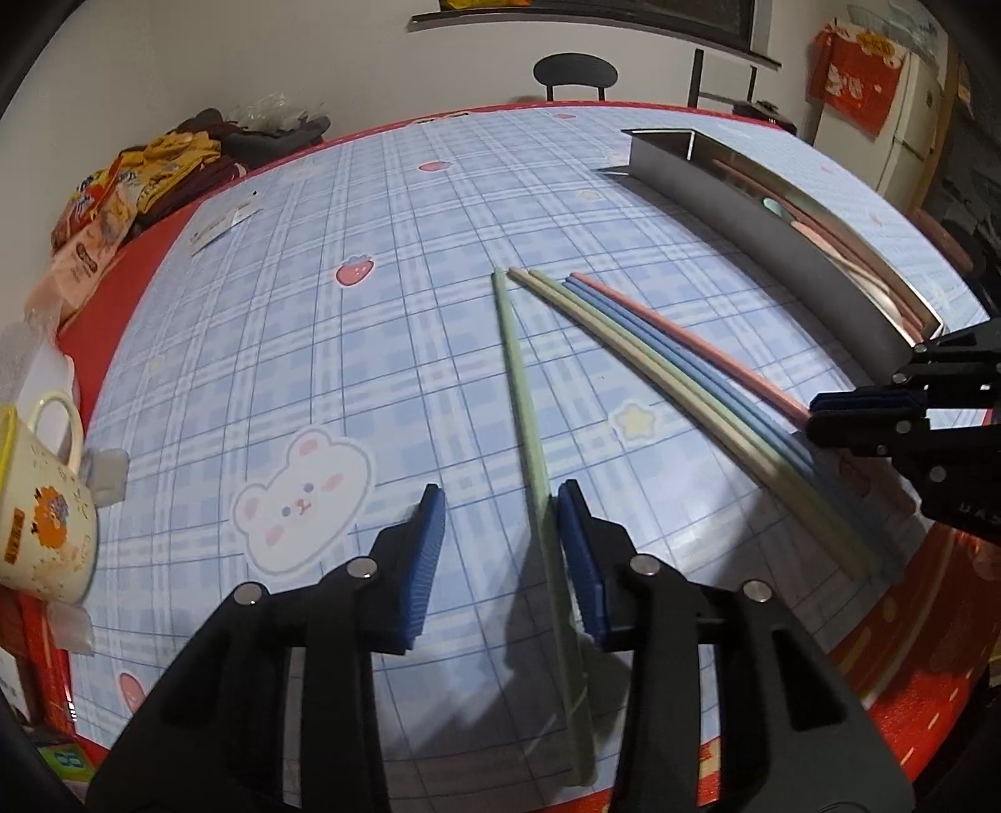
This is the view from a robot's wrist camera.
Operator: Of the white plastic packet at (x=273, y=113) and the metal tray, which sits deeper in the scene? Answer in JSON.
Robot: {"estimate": "white plastic packet"}
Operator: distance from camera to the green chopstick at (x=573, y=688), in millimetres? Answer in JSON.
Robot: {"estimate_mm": 92}
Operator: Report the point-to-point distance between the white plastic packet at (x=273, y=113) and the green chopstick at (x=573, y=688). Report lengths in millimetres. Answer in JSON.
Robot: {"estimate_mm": 1092}
